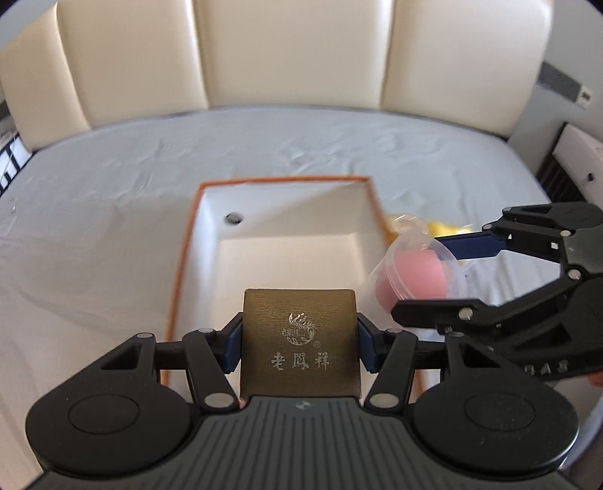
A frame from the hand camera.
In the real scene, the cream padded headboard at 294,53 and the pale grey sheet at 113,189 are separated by 512 millimetres, point to point.
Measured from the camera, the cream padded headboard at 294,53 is 541 millimetres away.
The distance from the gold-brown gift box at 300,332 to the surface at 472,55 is 750 millimetres.
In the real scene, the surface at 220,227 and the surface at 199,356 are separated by 316 millimetres, point to point.
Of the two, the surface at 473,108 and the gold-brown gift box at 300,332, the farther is the surface at 473,108.
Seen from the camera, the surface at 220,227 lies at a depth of 379 millimetres.
